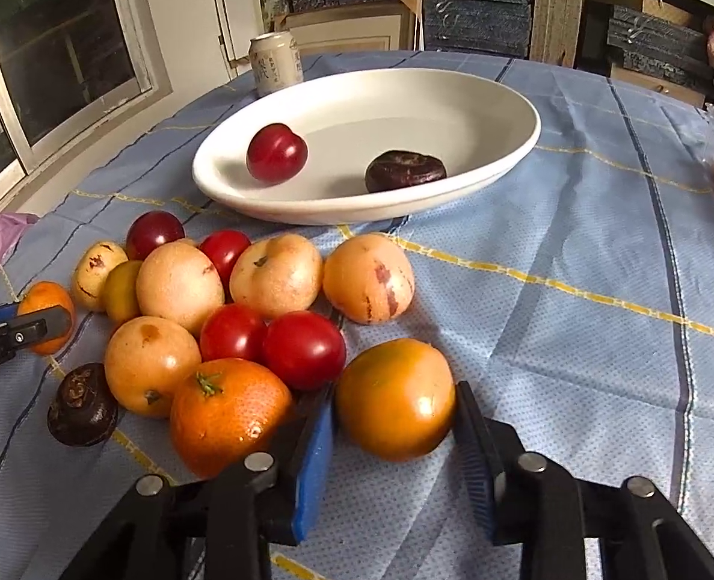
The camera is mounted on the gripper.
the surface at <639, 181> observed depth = 21 cm
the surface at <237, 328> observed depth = 14 cm
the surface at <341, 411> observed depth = 11 cm
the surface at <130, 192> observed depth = 32 cm
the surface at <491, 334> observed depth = 15 cm
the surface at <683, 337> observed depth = 12 cm
